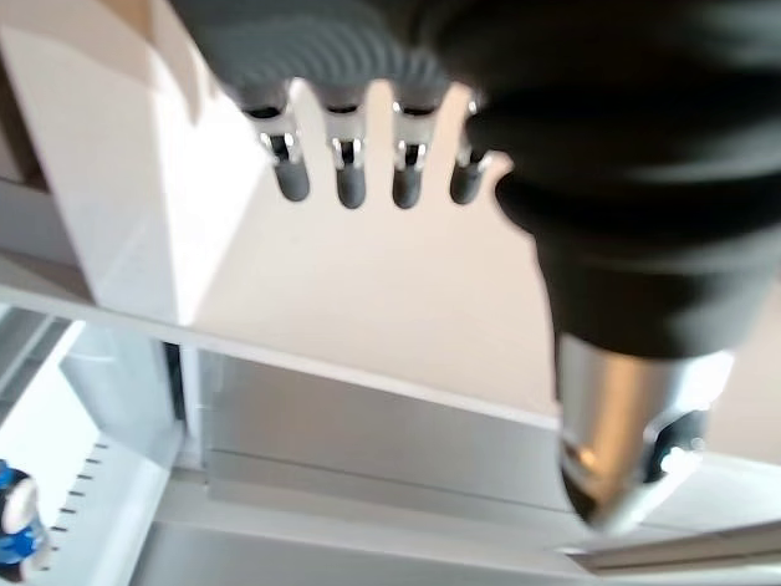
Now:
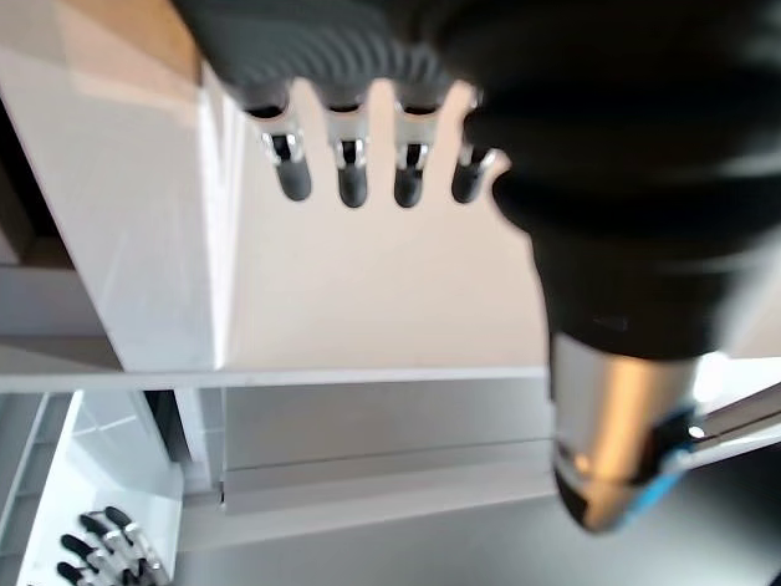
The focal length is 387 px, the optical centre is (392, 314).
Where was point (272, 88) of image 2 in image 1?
on the gripper
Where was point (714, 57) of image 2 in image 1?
on the gripper
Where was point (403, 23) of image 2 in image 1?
on the gripper
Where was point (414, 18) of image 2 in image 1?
on the gripper
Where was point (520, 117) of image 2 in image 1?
on the gripper
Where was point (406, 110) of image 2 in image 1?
on the gripper
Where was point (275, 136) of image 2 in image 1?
on the gripper
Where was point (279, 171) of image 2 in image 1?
on the gripper
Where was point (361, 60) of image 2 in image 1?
on the gripper
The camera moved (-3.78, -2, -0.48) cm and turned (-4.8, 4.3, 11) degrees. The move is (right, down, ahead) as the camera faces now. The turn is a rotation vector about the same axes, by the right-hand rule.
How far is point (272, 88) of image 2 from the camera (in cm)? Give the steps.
Match in image 1: it moves with the camera, so can't triangulate
Depth ≈ 10.2 cm
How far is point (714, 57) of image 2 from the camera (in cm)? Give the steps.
Match in image 1: it moves with the camera, so can't triangulate
Depth ≈ 4.5 cm
